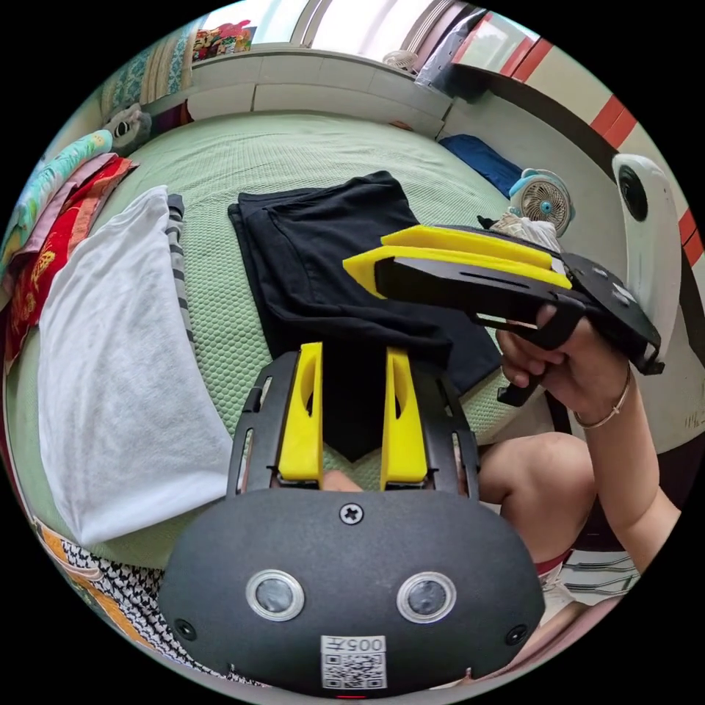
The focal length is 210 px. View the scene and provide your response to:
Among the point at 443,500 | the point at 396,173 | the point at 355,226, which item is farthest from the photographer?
the point at 396,173

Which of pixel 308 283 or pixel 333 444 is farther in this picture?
pixel 308 283

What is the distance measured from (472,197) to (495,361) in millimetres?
563

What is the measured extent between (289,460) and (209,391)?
0.472ft

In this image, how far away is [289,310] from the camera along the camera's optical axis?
19.6cm

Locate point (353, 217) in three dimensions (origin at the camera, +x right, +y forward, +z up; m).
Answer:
(-0.003, 0.265, 0.209)

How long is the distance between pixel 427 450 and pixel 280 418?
0.192 ft

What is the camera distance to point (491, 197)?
562 millimetres

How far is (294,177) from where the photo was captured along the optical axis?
272mm

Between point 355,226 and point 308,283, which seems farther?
point 355,226

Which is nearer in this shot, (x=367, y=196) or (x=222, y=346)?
(x=222, y=346)

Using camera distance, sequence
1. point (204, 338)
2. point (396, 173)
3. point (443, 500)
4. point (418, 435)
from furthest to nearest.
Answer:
point (396, 173) → point (204, 338) → point (418, 435) → point (443, 500)

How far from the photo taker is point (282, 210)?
0.761 feet

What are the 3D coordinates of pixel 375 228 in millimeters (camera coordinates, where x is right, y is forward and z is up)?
(29, 270, 192)

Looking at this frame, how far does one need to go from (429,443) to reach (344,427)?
0.121 m

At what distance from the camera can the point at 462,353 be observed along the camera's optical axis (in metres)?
0.242

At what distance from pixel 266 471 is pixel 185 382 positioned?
0.370 ft

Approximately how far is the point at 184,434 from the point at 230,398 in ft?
0.180

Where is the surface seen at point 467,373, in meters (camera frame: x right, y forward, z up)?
(0.140, 0.236, -0.020)

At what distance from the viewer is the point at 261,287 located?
191 mm

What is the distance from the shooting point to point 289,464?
6.4cm

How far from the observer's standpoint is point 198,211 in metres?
0.201

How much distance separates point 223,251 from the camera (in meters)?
0.194
